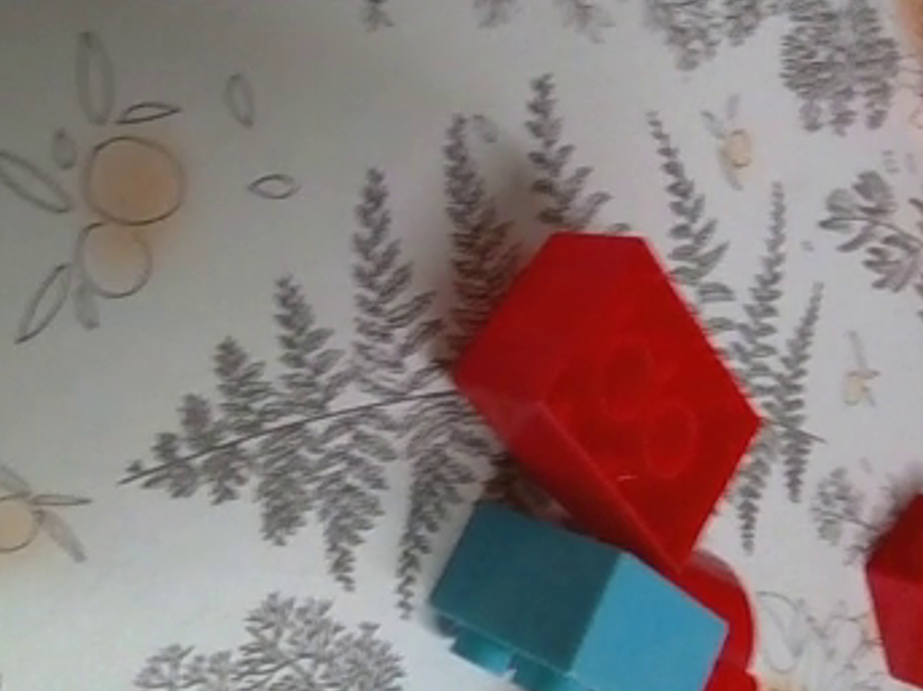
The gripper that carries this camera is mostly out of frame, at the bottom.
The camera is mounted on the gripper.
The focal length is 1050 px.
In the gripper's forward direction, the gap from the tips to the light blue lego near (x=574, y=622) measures 4.2 centimeters.
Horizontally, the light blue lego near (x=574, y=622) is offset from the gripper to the right.
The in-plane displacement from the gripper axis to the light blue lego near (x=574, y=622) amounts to 1.2 centimeters right and 3.4 centimeters down.
